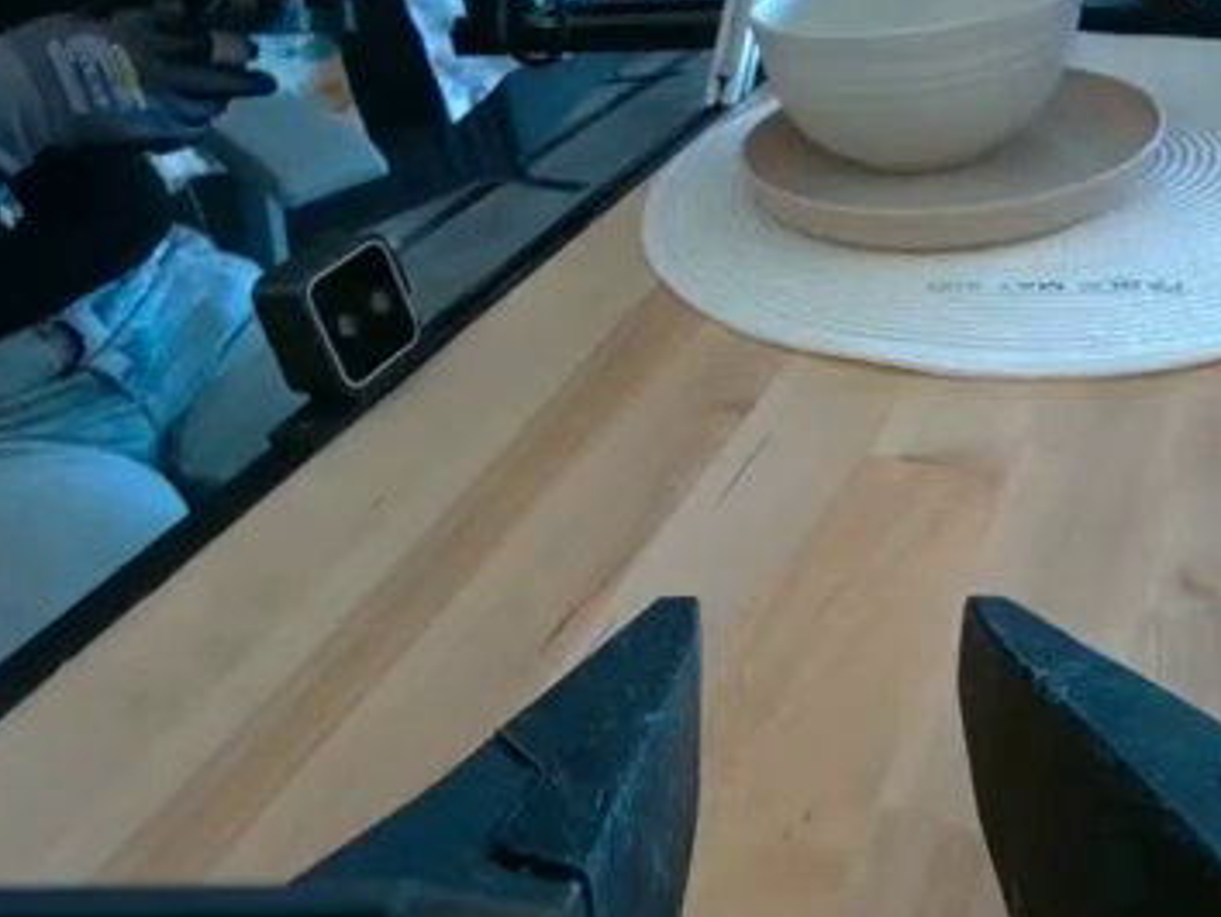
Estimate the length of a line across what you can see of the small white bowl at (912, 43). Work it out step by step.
Actual size ≈ 12.1 cm
Opposite edges: (772, 85), (1069, 43)
Size in pixels = √((1069 - 772)² + (85 - 43)²) = 300 px
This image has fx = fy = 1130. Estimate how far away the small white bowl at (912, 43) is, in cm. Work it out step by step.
Distance = focal length × actual size / size in pixels = 1130 × 12.1 / 300 = 45.6 cm
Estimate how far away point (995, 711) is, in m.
0.094
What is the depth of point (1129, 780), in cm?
7.0
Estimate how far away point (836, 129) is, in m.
0.475
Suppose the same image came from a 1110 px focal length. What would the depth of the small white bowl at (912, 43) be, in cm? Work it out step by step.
Distance = focal length × actual size / size in pixels = 1110 × 12.1 / 300 = 44.8 cm
